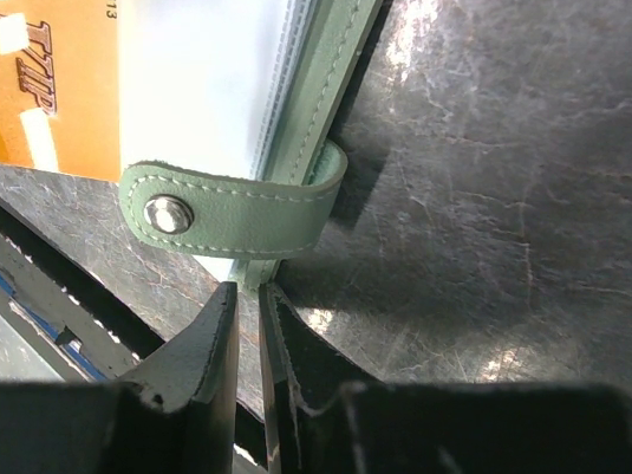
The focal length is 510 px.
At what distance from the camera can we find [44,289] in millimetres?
280

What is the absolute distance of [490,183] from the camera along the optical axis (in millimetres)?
96

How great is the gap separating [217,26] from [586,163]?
0.232ft

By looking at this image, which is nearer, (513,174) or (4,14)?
(513,174)

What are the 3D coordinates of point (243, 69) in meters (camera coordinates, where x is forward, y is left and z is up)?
(0.102, 0.015, 0.034)

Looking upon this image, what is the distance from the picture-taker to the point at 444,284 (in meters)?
0.114

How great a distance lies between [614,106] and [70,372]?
0.338 metres

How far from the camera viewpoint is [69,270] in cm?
26.1

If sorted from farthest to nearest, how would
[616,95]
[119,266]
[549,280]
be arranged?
1. [119,266]
2. [549,280]
3. [616,95]

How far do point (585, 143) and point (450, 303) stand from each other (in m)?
0.045

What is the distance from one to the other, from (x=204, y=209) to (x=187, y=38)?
0.039 m

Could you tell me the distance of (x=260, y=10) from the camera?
3.68 inches

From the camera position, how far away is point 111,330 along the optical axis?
0.248 m

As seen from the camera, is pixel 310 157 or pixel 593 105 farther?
pixel 310 157

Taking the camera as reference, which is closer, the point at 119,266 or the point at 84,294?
the point at 119,266

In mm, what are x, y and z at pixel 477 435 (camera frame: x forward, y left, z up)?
(33, -10, -12)

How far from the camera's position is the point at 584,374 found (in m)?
0.105

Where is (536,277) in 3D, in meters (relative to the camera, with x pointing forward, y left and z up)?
(0.100, -0.041, -0.007)

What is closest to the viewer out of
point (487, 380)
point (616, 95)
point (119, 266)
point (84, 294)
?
point (616, 95)

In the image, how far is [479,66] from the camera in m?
0.087

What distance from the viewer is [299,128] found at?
103mm

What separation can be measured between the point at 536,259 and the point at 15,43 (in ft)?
0.425
